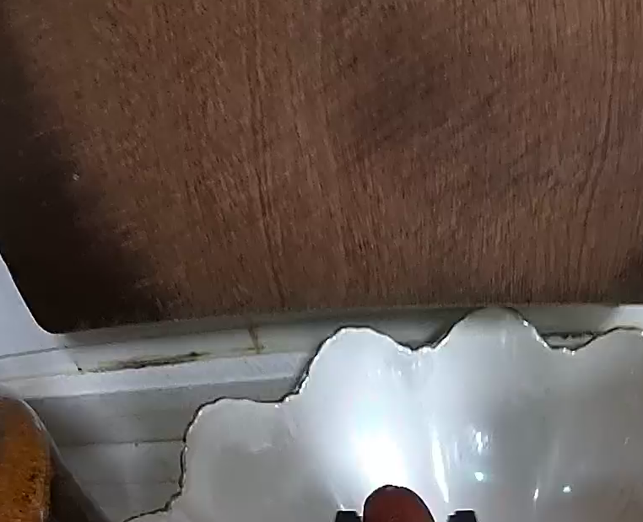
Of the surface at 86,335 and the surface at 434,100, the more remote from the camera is the surface at 86,335.
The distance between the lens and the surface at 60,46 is 5 inches.
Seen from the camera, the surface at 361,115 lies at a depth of 6 inches.
